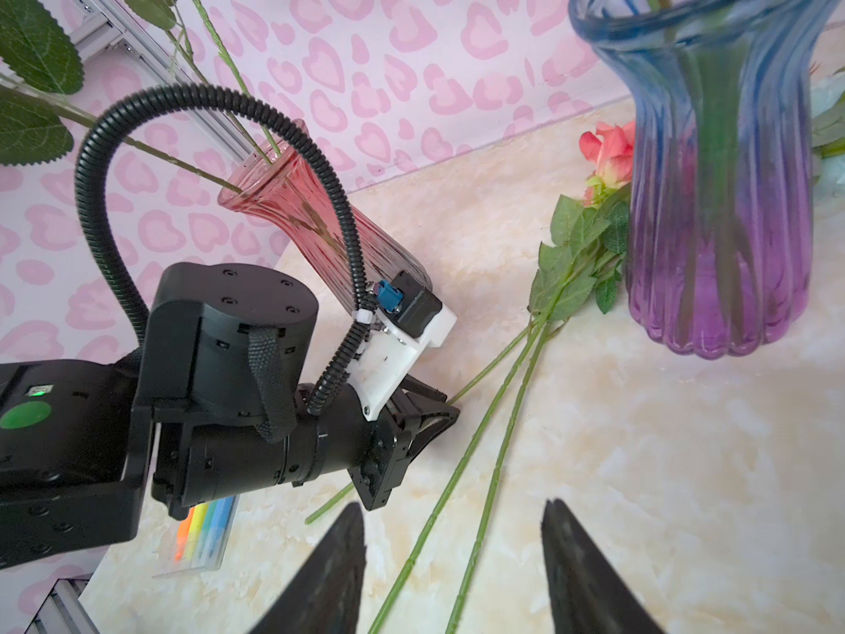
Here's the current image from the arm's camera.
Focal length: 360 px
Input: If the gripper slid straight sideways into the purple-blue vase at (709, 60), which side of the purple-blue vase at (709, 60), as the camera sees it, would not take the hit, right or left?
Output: Right
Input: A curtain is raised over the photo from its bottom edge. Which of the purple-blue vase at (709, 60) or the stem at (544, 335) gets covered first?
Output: The stem
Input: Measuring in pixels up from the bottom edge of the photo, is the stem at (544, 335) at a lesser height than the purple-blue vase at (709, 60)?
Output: Yes
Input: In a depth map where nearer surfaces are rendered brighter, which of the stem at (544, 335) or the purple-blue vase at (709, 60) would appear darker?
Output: The stem
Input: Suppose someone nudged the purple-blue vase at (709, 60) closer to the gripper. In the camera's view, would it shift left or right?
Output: Left
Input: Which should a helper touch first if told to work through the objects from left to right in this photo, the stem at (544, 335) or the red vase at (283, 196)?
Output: The red vase
